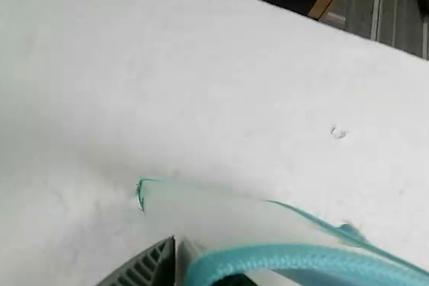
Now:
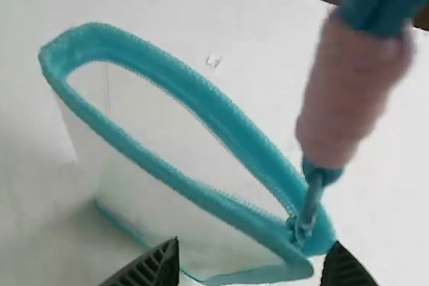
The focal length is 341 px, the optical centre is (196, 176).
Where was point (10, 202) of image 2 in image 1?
[128, 249]
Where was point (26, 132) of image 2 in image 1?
[153, 186]
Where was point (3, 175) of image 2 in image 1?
[127, 223]
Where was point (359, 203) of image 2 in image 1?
out of view
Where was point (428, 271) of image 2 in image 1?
out of view
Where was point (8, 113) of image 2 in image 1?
[142, 165]
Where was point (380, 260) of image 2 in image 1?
out of view
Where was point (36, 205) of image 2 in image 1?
hidden
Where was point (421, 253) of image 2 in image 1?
out of view
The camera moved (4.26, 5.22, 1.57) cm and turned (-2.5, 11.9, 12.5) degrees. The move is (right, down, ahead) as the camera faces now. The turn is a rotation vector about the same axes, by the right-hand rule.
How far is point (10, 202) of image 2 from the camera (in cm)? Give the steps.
Match in image 1: (128, 249)
Lens distortion: small
With the camera's turn undone = (128, 249) rotated by (2.5, -11.9, -12.5) degrees = (69, 259)
Parallax in x = 69 − 10 = 59 px
Pixels from centre = 69 − 196 = -127 px
Depth = (focal length × move right − pixels from centre × move ahead) ÷ parallax = (341 × 4.26 − (-127) × 1.57) ÷ 59 = (1452.66 − (-199.39)) ÷ 59 = 1652.05 ÷ 59 = 28.0 cm
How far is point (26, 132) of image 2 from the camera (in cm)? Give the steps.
Match in image 1: (153, 186)
Lens distortion: small
With the camera's turn undone = (153, 186) rotated by (2.5, -11.9, -12.5) degrees = (80, 189)
Parallax in y = 189 − 132 = 57 px
Pixels from centre = 189 − 176 = 13 px
Depth = (focal length × move down − pixels from centre × move ahead) ÷ parallax = (341 × 5.22 − 13 × 1.57) ÷ 57 = (1780.02 − 20.41) ÷ 57 = 1759.61 ÷ 57 = 30.9 cm
